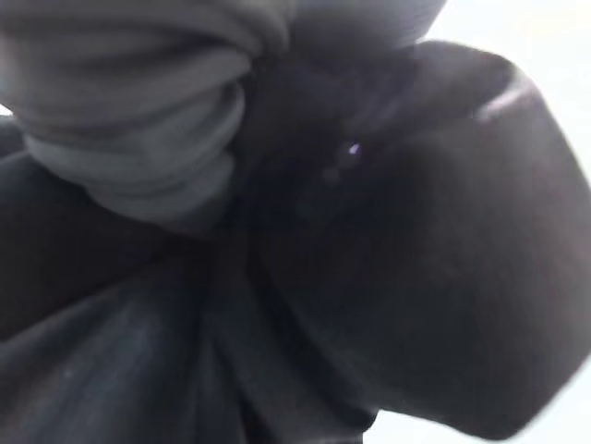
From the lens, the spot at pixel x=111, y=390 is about 5 centimetres away.
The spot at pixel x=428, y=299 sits 6 centimetres from the camera.
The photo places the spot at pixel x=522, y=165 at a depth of 7 centimetres.
